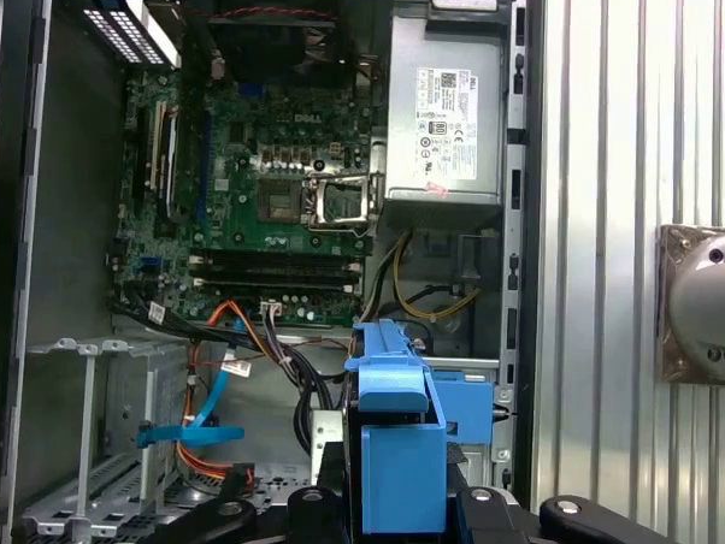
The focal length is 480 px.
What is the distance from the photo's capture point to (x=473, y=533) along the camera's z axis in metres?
0.09

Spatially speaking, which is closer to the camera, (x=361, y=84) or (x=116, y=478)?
(x=116, y=478)

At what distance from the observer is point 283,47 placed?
36.7cm

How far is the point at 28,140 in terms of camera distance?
310 millimetres

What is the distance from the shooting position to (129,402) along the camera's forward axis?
461 mm

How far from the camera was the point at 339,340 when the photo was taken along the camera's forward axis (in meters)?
0.46

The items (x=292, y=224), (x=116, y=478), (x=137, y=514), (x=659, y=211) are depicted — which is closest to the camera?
(x=137, y=514)

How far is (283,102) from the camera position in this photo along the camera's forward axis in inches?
18.53

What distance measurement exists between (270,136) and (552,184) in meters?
0.29

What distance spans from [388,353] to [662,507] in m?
0.49

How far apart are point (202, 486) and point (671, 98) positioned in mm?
596

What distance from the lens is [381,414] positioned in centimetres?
12.0

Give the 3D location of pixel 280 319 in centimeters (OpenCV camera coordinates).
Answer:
(-7.8, 4.5, 44.8)

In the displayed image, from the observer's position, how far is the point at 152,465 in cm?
33.1

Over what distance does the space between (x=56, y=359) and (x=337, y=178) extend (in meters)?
0.29

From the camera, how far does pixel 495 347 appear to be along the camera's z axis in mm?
332

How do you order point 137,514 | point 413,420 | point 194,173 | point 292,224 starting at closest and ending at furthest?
point 413,420 → point 137,514 → point 194,173 → point 292,224

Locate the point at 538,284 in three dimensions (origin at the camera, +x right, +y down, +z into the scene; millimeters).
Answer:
(115, 8, 313)

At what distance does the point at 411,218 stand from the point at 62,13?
30.3 centimetres

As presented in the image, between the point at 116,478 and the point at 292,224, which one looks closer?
the point at 116,478

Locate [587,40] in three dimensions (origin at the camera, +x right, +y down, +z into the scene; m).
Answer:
(0.236, -0.243, 0.504)

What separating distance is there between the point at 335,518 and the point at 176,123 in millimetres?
376

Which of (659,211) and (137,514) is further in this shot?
(659,211)
